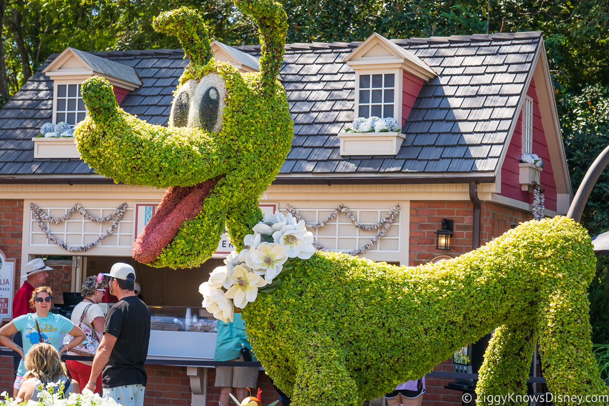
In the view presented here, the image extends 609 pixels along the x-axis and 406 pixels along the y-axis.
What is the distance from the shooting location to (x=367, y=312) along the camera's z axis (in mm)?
7816

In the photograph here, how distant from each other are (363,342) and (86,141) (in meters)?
2.00

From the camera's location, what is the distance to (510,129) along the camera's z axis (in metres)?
17.4

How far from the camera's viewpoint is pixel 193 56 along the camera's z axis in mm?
8477

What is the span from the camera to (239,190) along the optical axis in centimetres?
792

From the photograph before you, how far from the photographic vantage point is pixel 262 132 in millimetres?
7980

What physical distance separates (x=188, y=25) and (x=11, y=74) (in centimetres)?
3714

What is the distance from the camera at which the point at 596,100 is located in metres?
27.3

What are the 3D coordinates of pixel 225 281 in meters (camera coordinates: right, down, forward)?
(-0.47, 0.47, 7.86)

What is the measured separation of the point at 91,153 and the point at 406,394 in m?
8.38

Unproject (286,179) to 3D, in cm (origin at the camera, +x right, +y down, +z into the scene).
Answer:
(-24, -32, 1778)

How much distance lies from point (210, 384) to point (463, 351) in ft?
13.5

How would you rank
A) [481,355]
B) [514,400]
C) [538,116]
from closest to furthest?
[514,400] → [481,355] → [538,116]

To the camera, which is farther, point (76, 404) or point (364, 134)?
point (364, 134)

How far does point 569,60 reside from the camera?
3216 centimetres

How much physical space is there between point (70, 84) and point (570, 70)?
49.7 ft

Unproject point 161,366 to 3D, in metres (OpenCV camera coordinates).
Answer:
(-2.02, 2.31, 18.67)

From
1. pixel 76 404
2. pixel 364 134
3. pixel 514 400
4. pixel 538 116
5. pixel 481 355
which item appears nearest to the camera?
pixel 76 404

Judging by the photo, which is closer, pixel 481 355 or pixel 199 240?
pixel 199 240

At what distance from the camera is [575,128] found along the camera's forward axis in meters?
25.0

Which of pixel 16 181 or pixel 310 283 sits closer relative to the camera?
pixel 310 283

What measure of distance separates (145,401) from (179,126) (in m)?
11.4

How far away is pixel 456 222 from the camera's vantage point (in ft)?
55.4
